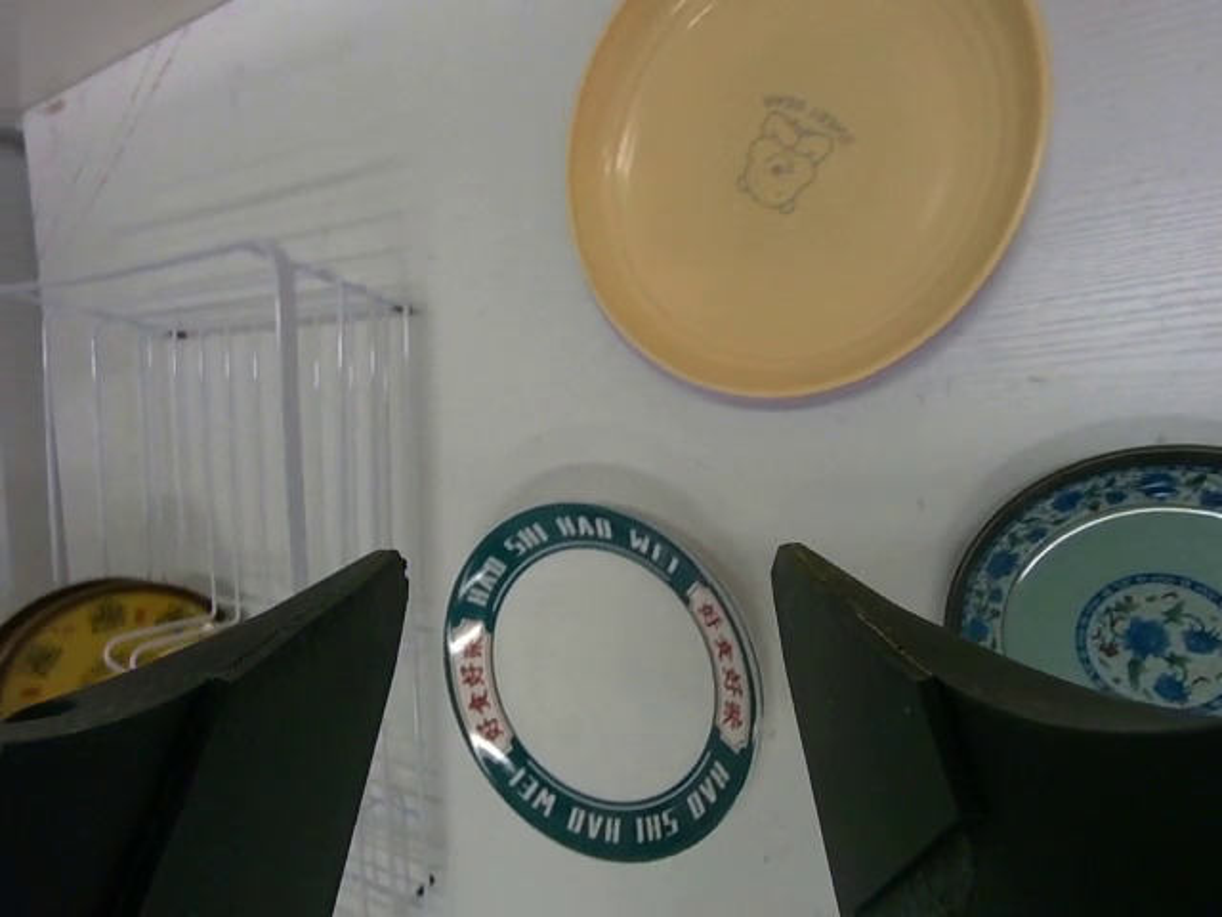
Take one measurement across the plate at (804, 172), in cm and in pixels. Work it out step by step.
True span ≈ 19.0 cm
Edge pixels: (569, 198), (1026, 198)
Span in the image = 1026 - 569 = 457 px
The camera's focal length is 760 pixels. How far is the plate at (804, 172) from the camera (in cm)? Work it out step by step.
Depth = focal length * true span / span in the image = 760 * 19.0 / 457 = 31.6 cm
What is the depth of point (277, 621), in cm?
10.3
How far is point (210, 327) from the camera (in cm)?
54.4
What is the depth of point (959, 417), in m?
0.305
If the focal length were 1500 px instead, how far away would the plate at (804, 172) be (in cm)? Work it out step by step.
Depth = focal length * true span / span in the image = 1500 * 19.0 / 457 = 62.4 cm
